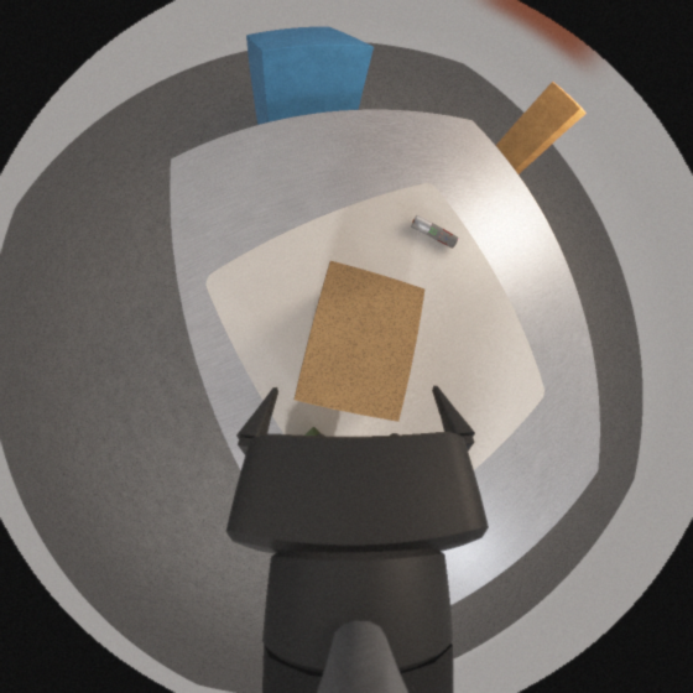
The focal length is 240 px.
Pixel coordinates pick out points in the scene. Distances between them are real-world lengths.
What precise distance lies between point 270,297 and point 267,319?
28mm

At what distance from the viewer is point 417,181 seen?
327 millimetres

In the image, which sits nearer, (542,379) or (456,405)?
(456,405)

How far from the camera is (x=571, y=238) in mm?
1462

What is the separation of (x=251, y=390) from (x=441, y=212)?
382mm

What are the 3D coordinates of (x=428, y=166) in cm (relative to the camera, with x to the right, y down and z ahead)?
(15.1, -33.0, 33.5)

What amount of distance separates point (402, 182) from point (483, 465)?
470mm

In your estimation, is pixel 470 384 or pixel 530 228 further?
pixel 530 228

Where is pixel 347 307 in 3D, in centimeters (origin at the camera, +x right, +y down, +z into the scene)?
(0.1, -3.3, 20.1)

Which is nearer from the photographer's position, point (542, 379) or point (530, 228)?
point (542, 379)

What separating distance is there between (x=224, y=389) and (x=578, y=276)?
266.2cm

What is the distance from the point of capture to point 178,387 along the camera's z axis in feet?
3.08

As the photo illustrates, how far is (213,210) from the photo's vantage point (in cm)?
27.7

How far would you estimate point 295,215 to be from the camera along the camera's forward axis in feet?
0.96

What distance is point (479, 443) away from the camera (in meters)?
0.30

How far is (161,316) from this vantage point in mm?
951

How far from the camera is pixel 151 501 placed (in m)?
0.84
